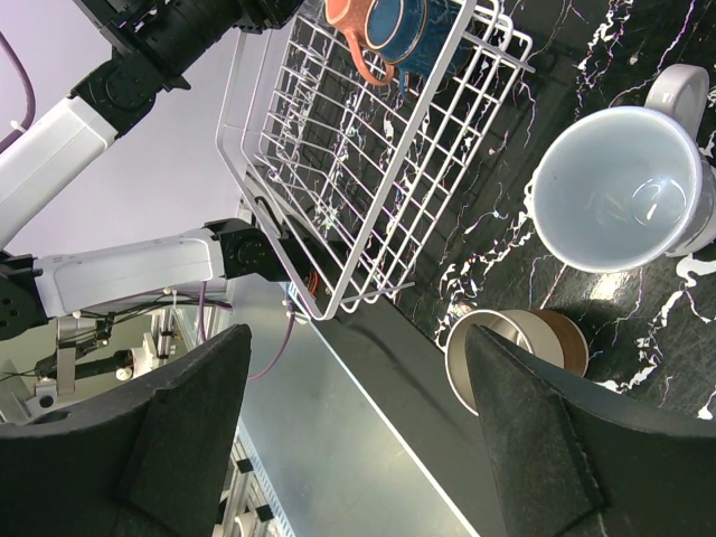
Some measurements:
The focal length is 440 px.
Prompt: Current distance from fingertips to the dark blue cup at (406, 30)?
Response: 29.5 centimetres.

Prompt: Depth to the beige cup at (543, 332), please.
Response: 30.0 centimetres.

Prompt: For the next grasp on the beige cup at (543, 332), shift left or shift right?
Response: Right.

Prompt: How far apart sideways are the gripper tips and the white dish rack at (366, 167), and in what direction?
Response: Right 0.8 centimetres.

